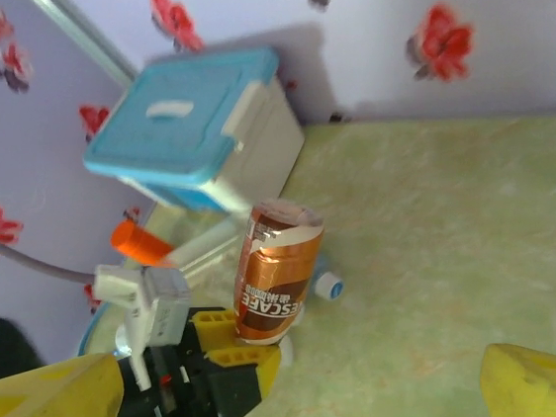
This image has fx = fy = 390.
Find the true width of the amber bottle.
2.1 inches

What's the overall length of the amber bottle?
4.5 inches

